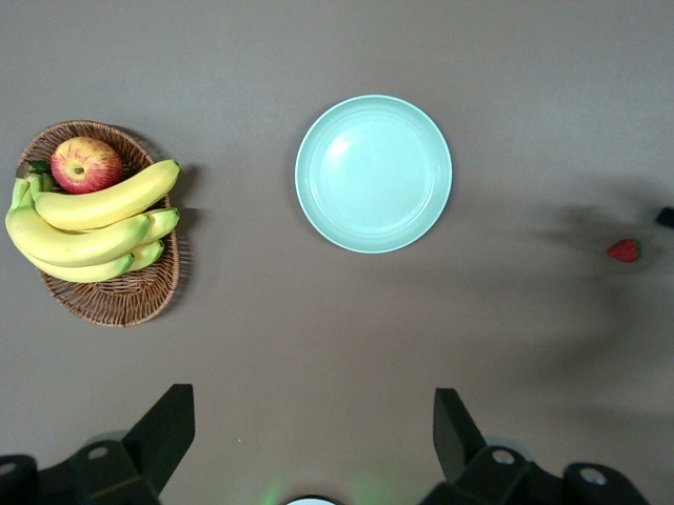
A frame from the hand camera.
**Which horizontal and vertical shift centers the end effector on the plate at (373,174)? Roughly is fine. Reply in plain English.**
Just 5 centimetres to the right and 14 centimetres up.

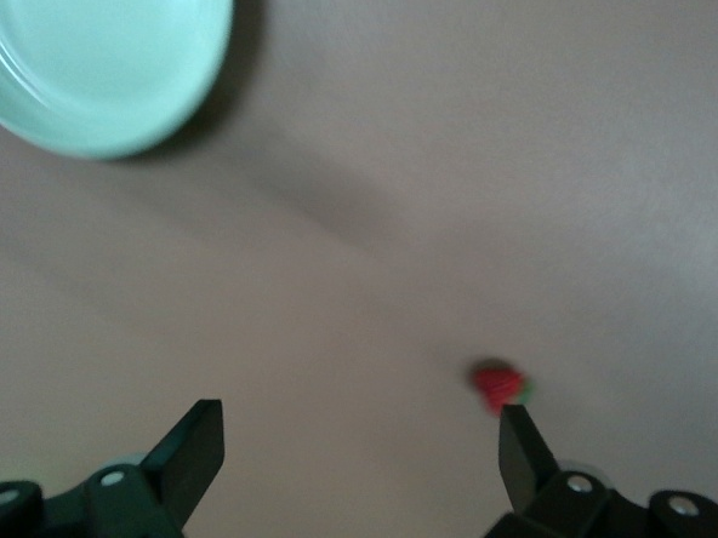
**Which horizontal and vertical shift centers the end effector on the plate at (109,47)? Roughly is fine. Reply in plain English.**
Just 16 centimetres to the left and 18 centimetres up.

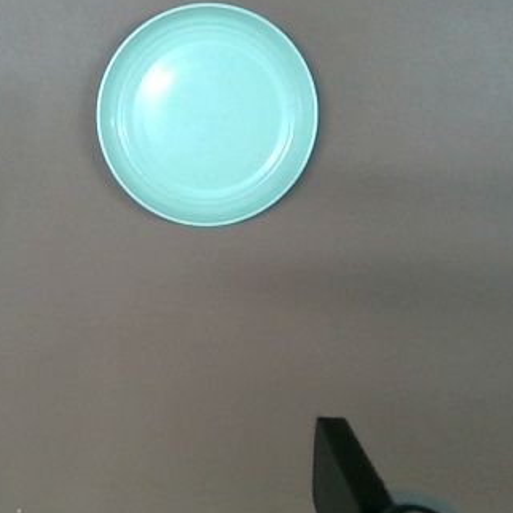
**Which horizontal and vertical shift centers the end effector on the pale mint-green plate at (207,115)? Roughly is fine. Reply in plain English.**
Just 4 centimetres to the right and 12 centimetres up.

